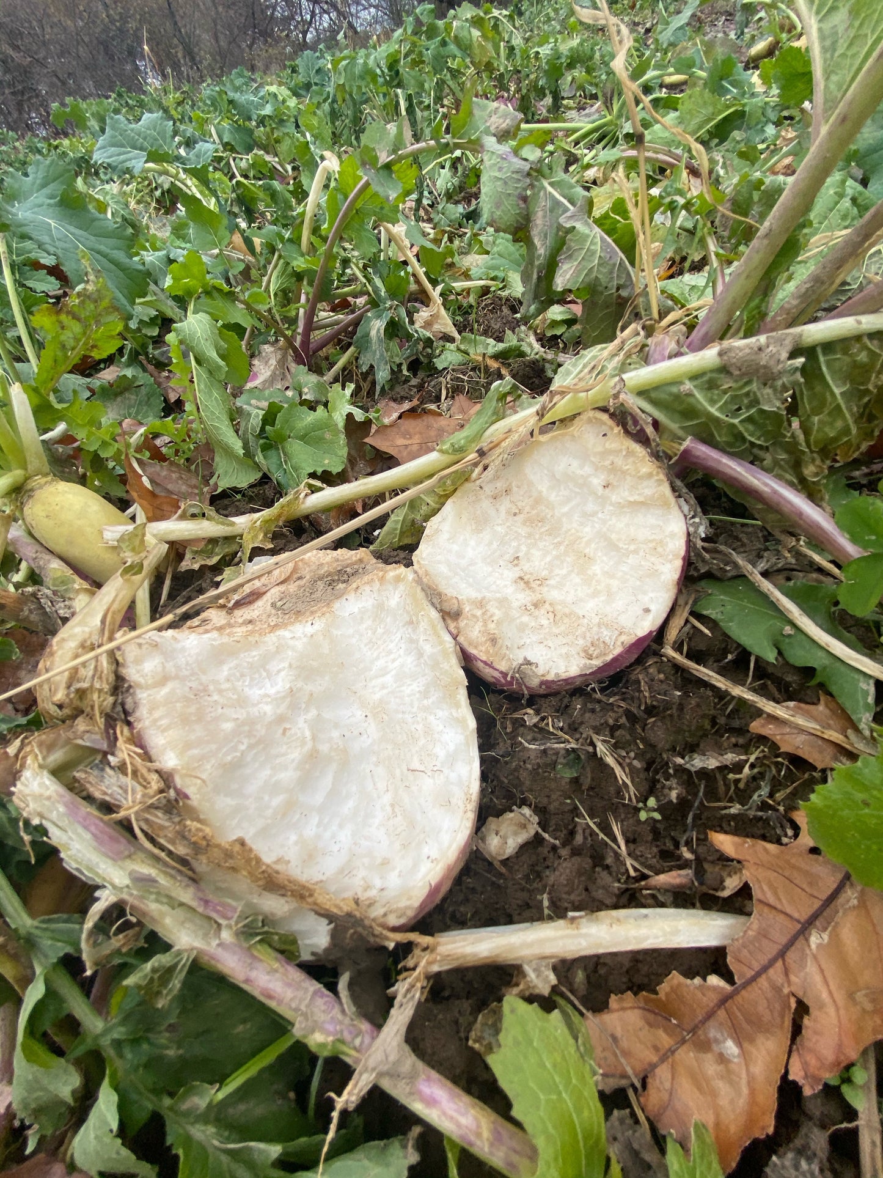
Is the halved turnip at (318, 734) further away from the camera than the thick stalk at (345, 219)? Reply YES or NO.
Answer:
NO.
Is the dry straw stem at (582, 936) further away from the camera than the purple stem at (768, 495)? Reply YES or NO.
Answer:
NO.
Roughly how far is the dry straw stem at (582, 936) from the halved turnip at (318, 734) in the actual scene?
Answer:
~103 mm.
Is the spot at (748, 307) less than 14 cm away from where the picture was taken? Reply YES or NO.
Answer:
NO.
